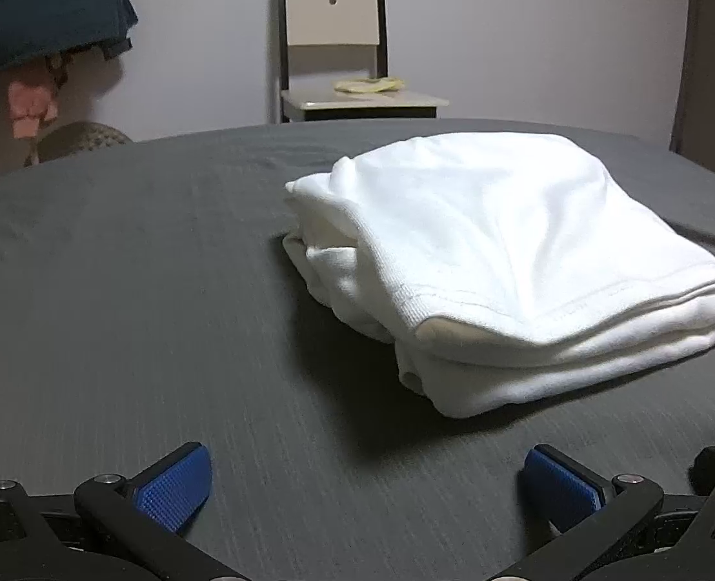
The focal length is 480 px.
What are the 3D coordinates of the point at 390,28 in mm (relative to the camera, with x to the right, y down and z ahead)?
(118, -1017, 1696)

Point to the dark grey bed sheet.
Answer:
(79, 306)

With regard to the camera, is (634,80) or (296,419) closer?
(296,419)

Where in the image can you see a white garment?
(512,255)

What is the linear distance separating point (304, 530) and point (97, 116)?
1754 millimetres

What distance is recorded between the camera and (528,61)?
6.355ft

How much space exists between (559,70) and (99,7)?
6.301 ft

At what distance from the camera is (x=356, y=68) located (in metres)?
1.680

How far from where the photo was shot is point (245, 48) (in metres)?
1.563

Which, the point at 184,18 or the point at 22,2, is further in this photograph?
the point at 184,18

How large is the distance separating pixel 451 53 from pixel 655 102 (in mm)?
1403

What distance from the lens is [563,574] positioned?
61mm

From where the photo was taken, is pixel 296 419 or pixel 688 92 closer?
pixel 296 419

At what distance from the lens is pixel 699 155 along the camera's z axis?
6.633 feet

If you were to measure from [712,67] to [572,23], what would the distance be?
0.785m

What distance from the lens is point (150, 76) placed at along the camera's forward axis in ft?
4.867

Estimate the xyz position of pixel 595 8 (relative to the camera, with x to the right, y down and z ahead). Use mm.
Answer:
(1142, -1425, 1903)

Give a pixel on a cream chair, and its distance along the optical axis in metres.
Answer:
(333, 22), 1.561 metres

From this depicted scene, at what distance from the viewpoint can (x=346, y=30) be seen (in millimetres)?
1591

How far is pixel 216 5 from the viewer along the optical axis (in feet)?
4.755
